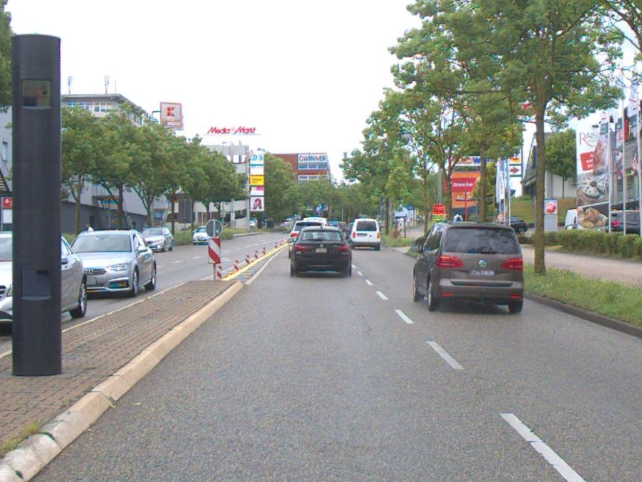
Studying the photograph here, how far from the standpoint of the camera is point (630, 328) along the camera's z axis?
17.8m

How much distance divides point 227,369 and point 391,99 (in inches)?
1459

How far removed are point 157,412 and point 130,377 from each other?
1455 mm

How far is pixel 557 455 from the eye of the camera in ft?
25.5

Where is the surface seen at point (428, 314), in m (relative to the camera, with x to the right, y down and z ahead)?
(1.92, 1.25, 20.62)

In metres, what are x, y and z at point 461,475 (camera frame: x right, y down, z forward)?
(0.88, 1.41, 7.25)

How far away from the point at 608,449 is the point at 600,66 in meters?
20.5

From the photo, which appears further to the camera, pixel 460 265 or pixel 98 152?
pixel 98 152

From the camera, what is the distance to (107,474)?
285 inches

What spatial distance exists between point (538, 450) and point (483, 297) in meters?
12.1

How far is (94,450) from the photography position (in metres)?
7.90

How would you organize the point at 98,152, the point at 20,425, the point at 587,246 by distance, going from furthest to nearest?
the point at 98,152
the point at 587,246
the point at 20,425

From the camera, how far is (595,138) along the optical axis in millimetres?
55351

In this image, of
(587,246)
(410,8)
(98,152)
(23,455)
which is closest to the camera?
(23,455)

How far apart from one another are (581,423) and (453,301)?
11296mm

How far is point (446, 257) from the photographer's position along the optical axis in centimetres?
2028

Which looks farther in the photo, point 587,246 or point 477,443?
point 587,246

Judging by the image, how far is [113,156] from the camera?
71.1 meters

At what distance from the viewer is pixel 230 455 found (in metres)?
7.89

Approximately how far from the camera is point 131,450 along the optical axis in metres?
7.98

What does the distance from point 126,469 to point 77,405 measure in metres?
2.05

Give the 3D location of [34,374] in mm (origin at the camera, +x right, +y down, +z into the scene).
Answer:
(-2624, 1161, 10686)
